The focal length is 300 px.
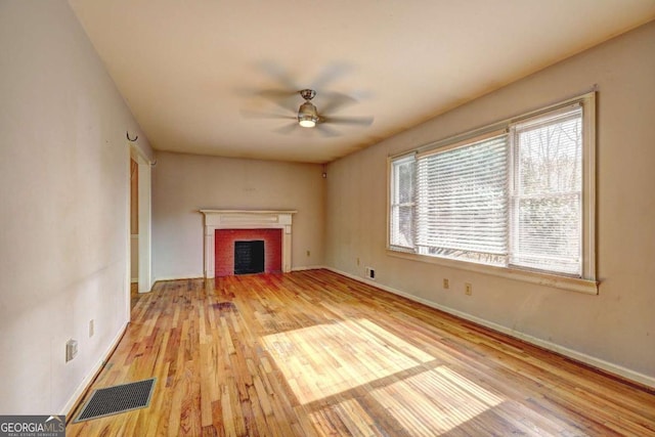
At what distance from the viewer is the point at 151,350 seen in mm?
2625

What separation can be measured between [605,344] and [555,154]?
5.05 feet

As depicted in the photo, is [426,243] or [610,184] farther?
[426,243]

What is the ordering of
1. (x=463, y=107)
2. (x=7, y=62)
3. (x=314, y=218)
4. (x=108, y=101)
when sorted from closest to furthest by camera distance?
(x=7, y=62), (x=108, y=101), (x=463, y=107), (x=314, y=218)

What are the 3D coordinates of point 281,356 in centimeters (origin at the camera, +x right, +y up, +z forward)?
(-38, -116, 251)

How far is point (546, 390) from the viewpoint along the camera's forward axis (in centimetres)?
199

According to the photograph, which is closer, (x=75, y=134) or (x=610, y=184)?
(x=75, y=134)

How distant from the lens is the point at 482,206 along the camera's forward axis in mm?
3203

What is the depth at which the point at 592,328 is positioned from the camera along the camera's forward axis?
7.59 ft

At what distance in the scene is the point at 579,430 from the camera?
5.31 feet

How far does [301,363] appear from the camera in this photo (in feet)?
7.85

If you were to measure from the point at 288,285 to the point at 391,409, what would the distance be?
3.60 meters

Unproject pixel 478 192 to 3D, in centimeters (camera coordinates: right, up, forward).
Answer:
(164, 28, 325)

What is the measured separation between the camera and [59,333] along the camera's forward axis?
168cm

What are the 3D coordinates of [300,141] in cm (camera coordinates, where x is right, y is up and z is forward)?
(-45, 127, 493)

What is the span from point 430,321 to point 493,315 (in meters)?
0.64

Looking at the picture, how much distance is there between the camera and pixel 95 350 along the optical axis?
224 centimetres

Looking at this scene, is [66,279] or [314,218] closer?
[66,279]

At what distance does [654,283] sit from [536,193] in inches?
39.3

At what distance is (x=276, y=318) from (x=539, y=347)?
2593mm

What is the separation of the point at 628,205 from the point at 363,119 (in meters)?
2.69

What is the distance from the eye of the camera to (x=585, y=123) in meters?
2.34

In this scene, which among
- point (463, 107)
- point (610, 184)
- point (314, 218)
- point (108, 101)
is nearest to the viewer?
point (610, 184)
